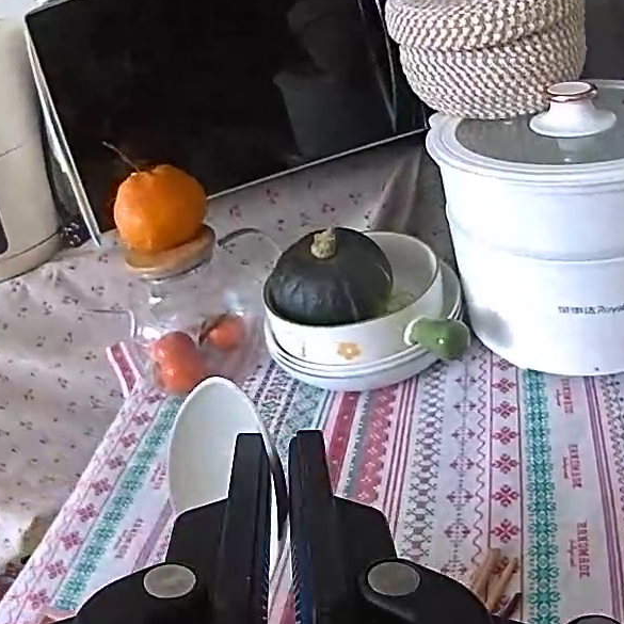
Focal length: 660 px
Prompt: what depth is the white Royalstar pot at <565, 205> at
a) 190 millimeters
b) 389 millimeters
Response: b) 389 millimeters

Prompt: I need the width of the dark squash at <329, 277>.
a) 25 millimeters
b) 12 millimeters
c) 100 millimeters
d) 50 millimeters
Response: c) 100 millimeters

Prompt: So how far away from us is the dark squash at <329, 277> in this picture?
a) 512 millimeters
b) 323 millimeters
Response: a) 512 millimeters

